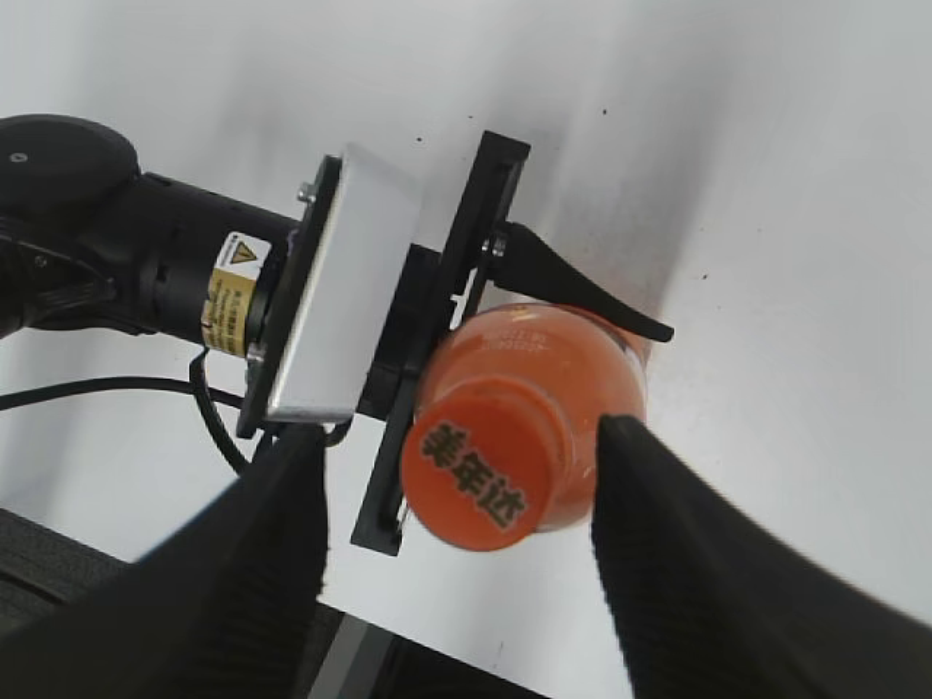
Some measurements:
Prompt: Verify: TCP axis passes within 5 cm of the label located at (243, 254). (Y/N)
Response: N

Prompt: I want to know the distance between the gripper fingertips and the orange cap. Answer in centimeters. Digits only.
Response: 0.8

Prompt: Along the approach vector, what's the offset from the TCP to the label located at (243, 254), in centimeters? Digits only.
Response: 13.4

